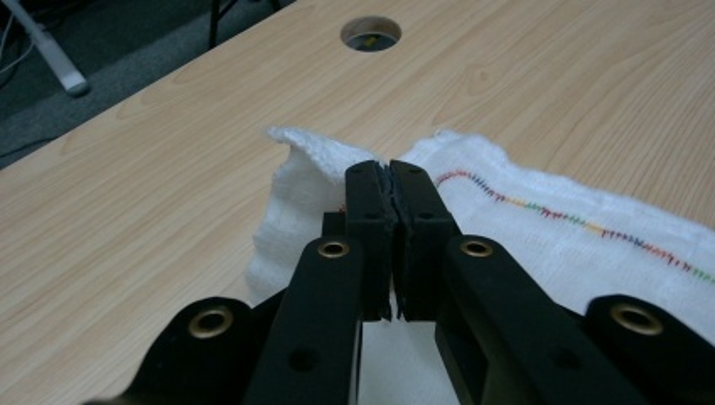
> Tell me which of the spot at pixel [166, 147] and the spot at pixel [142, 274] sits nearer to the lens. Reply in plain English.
The spot at pixel [142, 274] is nearer.
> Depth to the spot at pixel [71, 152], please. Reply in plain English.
Around 243 mm.
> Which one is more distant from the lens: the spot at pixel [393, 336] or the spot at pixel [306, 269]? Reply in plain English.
The spot at pixel [393, 336], by depth.
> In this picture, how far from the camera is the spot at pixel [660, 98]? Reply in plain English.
It's roughly 247 mm from the lens.
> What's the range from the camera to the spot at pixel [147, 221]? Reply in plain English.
About 212 mm from the camera.
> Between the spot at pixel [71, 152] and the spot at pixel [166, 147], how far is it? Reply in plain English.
Straight line: 64 mm.
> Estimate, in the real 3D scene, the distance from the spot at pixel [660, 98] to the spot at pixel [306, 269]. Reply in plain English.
I'd say 291 mm.
